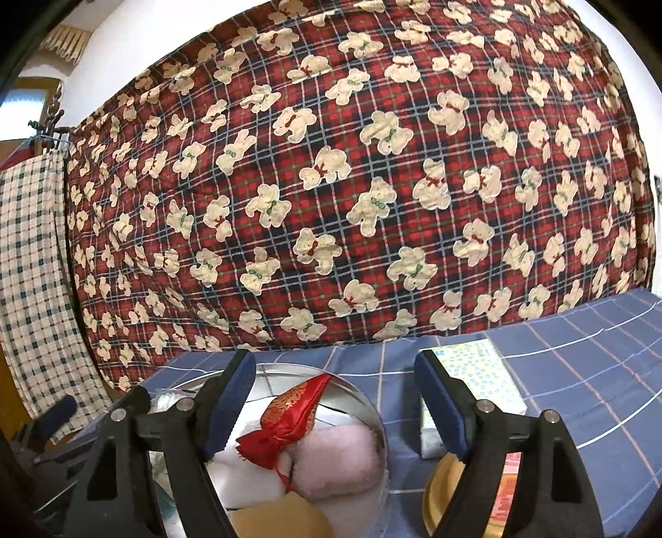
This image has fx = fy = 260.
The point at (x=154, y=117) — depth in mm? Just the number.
373

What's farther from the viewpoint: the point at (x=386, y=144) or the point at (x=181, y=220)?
point at (x=181, y=220)

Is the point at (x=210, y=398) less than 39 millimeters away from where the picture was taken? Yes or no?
No.

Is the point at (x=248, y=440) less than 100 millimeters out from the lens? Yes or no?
No.

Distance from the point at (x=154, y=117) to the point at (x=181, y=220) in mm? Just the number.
288

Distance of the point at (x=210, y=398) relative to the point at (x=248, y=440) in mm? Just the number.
134

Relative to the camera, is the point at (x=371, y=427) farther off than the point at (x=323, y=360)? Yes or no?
No.

